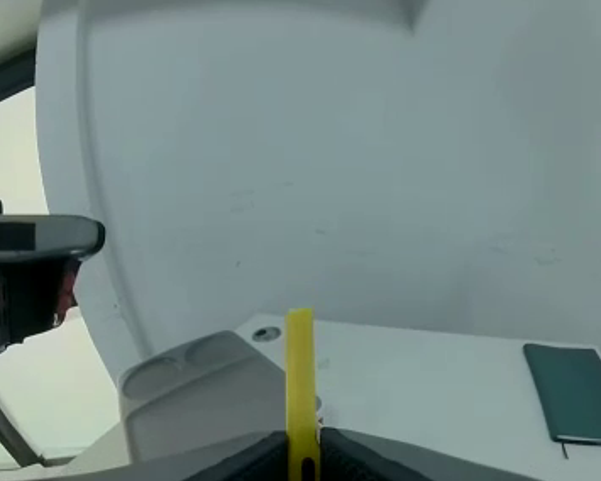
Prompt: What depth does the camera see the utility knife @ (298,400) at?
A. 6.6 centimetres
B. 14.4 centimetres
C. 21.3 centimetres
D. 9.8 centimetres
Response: D

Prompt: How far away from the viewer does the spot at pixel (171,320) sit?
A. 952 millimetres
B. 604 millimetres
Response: B

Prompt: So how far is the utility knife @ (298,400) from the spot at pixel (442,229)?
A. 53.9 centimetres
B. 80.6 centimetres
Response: B

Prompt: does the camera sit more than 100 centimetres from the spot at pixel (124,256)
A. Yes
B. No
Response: B

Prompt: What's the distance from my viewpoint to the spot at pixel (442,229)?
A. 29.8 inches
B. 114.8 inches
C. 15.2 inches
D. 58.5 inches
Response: A

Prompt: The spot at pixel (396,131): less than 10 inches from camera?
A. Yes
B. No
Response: B

